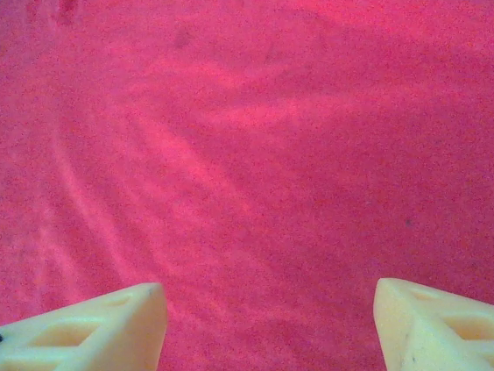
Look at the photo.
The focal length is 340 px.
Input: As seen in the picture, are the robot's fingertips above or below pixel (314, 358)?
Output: above
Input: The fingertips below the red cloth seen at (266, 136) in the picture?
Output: yes
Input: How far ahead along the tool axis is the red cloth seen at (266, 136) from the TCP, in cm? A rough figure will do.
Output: roughly 10cm
